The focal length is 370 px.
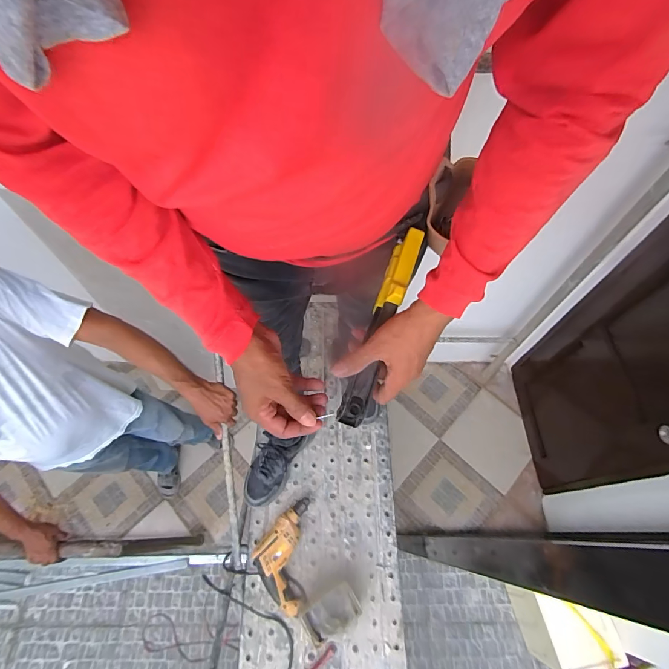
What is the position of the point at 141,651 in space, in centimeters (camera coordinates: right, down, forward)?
(-84.7, 139.3, 164.5)

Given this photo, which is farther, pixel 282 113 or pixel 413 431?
pixel 413 431

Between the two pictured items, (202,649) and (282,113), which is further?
(202,649)

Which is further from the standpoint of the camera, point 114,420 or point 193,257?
point 114,420

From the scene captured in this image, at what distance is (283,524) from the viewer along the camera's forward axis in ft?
3.293

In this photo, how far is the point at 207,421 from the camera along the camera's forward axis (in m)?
0.919

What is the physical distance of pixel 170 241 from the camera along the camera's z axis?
33.7 centimetres

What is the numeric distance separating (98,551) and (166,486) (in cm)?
69.9

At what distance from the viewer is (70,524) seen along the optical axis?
1.869m

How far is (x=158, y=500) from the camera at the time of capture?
1.810 meters

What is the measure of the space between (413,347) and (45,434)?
3.341 feet

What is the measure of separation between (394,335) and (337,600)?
0.842m

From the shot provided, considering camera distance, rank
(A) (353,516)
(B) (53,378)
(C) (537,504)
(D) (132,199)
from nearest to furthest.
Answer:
(D) (132,199), (B) (53,378), (A) (353,516), (C) (537,504)

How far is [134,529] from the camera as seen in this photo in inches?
69.97

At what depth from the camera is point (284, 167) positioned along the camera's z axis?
232 millimetres

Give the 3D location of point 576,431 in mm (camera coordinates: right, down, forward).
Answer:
(1138, 457, 1761)

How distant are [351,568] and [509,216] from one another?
3.382ft

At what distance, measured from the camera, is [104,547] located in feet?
3.751

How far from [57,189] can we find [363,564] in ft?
3.593

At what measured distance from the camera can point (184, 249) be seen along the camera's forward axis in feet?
1.129

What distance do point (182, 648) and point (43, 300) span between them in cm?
168.8

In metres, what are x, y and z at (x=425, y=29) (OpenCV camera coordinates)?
(0.039, -0.132, 0.162)

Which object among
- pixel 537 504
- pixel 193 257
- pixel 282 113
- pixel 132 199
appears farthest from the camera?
pixel 537 504
